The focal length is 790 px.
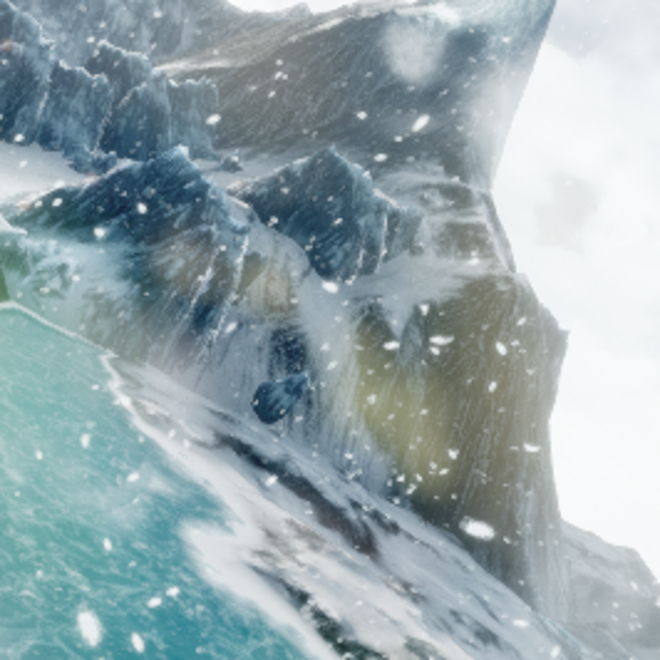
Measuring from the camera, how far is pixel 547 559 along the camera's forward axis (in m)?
32.2

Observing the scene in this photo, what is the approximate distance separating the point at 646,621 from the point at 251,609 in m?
32.2

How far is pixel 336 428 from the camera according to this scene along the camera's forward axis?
86.5ft

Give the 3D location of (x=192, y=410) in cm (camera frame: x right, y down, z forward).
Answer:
(-348, 204, 1956)

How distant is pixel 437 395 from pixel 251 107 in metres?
23.4

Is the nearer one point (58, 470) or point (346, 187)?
point (58, 470)

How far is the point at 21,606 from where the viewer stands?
23.9 ft

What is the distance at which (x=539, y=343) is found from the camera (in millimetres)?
35278

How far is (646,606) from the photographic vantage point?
38205mm

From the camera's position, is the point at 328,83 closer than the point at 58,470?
No

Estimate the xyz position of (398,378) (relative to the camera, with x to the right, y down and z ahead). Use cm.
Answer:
(246, 187, 2971)

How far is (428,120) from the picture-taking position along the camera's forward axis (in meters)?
48.5

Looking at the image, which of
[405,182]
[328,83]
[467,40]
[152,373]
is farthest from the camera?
[467,40]

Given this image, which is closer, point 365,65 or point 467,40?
point 365,65

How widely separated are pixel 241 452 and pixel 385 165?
28.0m

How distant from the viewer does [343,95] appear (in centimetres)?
4836

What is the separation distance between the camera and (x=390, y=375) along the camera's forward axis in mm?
29547

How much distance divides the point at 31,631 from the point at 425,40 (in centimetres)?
5160

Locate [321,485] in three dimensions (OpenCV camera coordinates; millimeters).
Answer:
(-255, 3882, 19495)

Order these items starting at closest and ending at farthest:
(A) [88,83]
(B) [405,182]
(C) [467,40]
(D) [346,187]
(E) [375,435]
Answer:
1. (E) [375,435]
2. (D) [346,187]
3. (A) [88,83]
4. (B) [405,182]
5. (C) [467,40]

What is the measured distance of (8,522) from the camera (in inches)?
346

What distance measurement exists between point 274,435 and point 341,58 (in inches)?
1262

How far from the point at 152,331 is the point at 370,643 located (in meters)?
13.4
